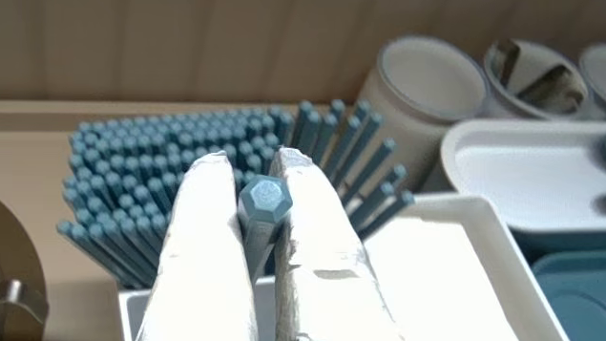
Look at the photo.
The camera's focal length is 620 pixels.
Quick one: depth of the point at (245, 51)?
approximately 60.6cm

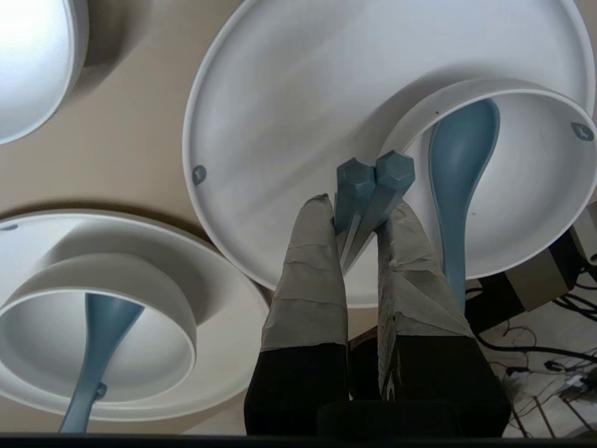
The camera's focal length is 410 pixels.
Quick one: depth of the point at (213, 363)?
approximately 36.0cm

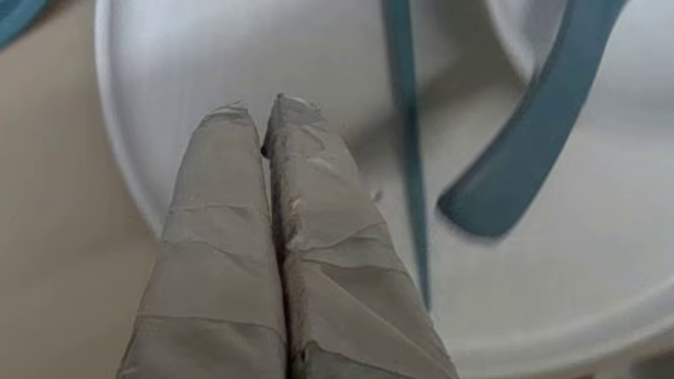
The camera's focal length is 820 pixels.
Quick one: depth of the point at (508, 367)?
approximately 32.1cm

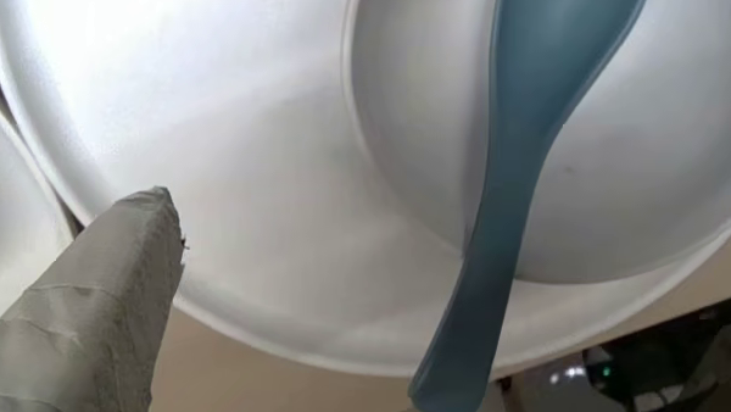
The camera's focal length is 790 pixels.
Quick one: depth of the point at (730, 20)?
approximately 20.7cm

